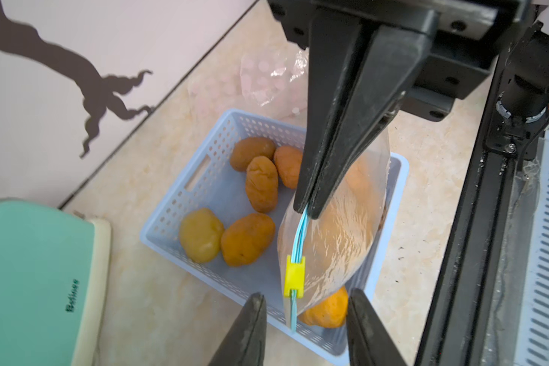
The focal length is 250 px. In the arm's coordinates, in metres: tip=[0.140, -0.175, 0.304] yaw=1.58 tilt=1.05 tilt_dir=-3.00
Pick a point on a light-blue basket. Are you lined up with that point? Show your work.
Light-blue basket: pixel (208, 184)
Going straight down, the gripper lands at: (350, 327)
Error right in the image ≈ -0.238 m
Error up in the image ≈ 0.212 m
Image right, in the arm's axes = (cos(yaw), sin(yaw)) = (cos(1.58), sin(1.58)) = (-0.009, 1.000)
Image up, in the arm's axes = (-sin(yaw), cos(yaw)) = (-1.000, -0.009)
Move = error right × image right + error up × image up = -0.238 × (-0.009, 1.000) + 0.212 × (-1.000, -0.009) = (-0.210, -0.240) m
New position = tip + move = (0.140, -0.175) + (-0.210, -0.240) = (-0.070, -0.415) m
Length of the move = √((-0.210)² + (-0.240)²) = 0.319 m
Lined up (within 0.02 m)? 0.319 ≥ 0.02, so no
